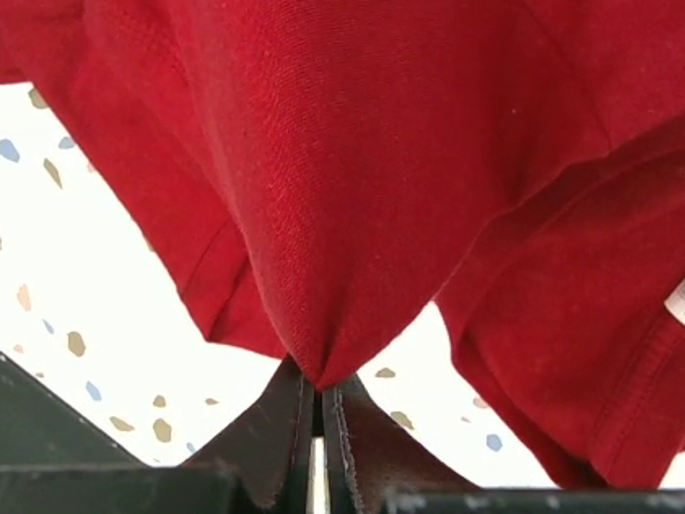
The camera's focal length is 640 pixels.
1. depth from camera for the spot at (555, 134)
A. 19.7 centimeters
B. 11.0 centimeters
A
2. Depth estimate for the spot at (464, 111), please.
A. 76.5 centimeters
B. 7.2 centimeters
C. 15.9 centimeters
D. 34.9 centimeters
C
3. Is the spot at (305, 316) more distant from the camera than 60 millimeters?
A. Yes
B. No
A
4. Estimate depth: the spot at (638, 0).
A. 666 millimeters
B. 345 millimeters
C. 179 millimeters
C
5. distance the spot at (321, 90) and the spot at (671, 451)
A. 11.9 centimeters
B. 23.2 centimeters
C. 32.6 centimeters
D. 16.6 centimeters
D
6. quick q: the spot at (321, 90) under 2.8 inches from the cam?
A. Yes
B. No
B
